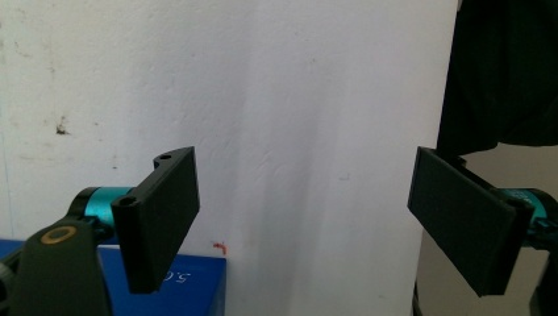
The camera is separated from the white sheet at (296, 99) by 18.9 centimeters.
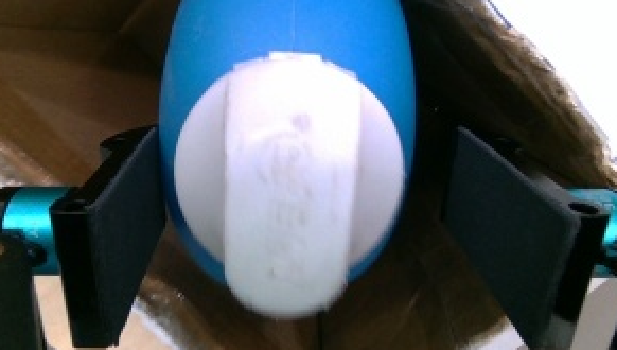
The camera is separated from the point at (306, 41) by 7.6 centimeters.
